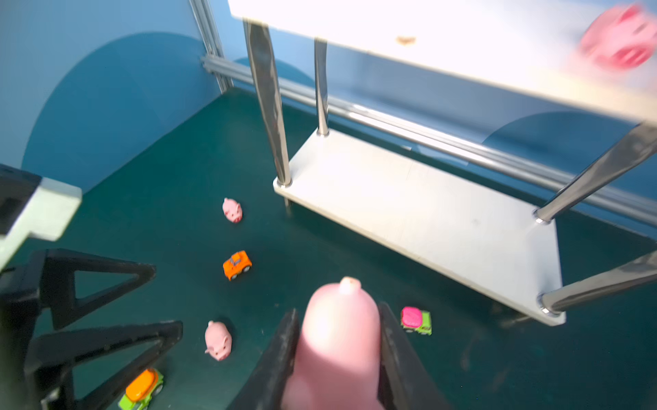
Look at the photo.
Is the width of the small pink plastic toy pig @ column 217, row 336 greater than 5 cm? no
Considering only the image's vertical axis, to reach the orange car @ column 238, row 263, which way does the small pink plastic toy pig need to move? up
